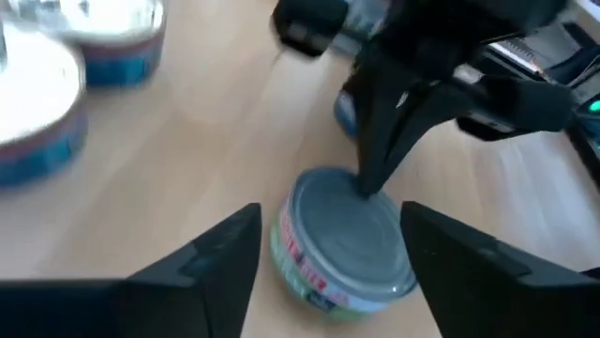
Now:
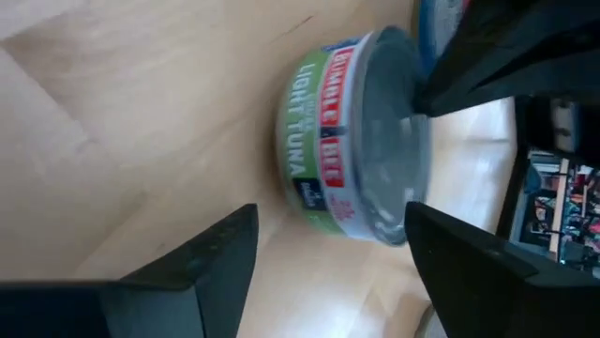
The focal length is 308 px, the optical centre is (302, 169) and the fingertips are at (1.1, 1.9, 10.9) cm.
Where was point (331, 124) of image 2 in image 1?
[297, 253]
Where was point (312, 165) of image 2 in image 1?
[304, 283]
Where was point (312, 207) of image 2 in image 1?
[329, 308]
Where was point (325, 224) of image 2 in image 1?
[346, 314]
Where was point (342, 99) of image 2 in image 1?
[291, 233]
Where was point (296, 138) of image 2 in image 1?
[289, 273]
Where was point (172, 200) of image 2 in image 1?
out of view
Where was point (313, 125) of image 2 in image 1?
[290, 261]
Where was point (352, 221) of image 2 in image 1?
[353, 301]
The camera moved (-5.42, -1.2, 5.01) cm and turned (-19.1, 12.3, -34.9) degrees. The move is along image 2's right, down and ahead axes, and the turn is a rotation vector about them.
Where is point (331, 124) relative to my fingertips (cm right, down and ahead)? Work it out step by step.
In image 1: (297, 253)
Lens distortion: small
With the camera's turn undone = (297, 253) rotated by (19.1, -12.3, 34.9) degrees = (217, 117)
Disparity in x = 217 - 331 = -114 px
Pixels from centre = 217 - 302 = -85 px
Depth = (focal length * move right - pixels from centre * move ahead) / disparity = (308 * (-5.42) - (-85) * 5.01) / (-114) = (-1669.36 - (-425.85)) / (-114) = -1243.51 / (-114) = 10.9 cm
Right of the camera = (x - centre x) * depth / focal length = (331 - 302) * 10.9 / 308 = 1.0 cm
Down from the camera = (y - centre y) * depth / focal length = (124 - 169) * 10.9 / 308 = -1.6 cm
From the fingertips = (right, down, depth) - fingertips = (1.0, -1.6, 10.9) - (1.1, 1.9, 10.9) = (-0.1, -3.5, 0.0) cm
Is that point where the fingertips would close? no
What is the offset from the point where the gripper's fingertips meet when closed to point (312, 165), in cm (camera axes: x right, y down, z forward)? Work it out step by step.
In image 1: (304, 283)
Lens distortion: small
With the camera's turn undone = (304, 283) rotated by (19.1, -12.3, 34.9) degrees = (207, 145)
Disparity in x = 207 - 312 = -105 px
Pixels from centre = 207 - 302 = -95 px
Depth = (focal length * move right - pixels from centre * move ahead) / disparity = (308 * (-5.42) - (-95) * 5.01) / (-105) = (-1669.36 - (-475.95)) / (-105) = -1193.41 / (-105) = 11.4 cm
Right of the camera = (x - centre x) * depth / focal length = (312 - 302) * 11.4 / 308 = 0.4 cm
Down from the camera = (y - centre y) * depth / focal length = (165 - 169) * 11.4 / 308 = -0.1 cm
From the fingertips = (right, down, depth) - fingertips = (0.4, -0.1, 11.4) - (1.1, 1.9, 10.9) = (-0.7, -2.0, 0.5) cm
Is that point where the fingertips would close? maybe
